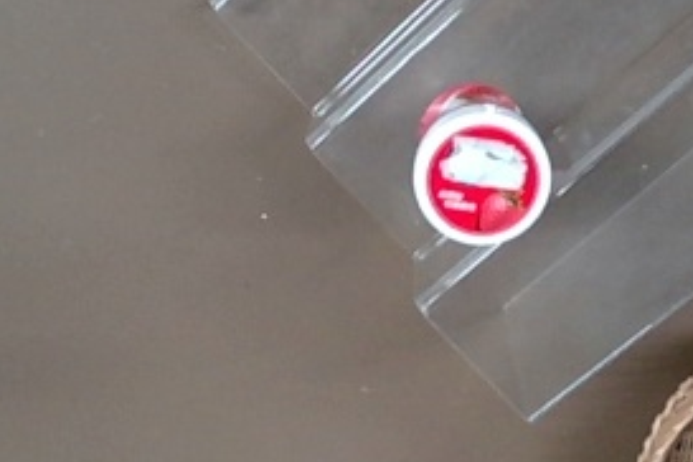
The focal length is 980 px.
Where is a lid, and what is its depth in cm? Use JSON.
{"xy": [481, 173], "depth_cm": 38.9}
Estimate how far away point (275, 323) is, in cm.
59.5
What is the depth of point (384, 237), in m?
0.577
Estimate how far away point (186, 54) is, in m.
0.534
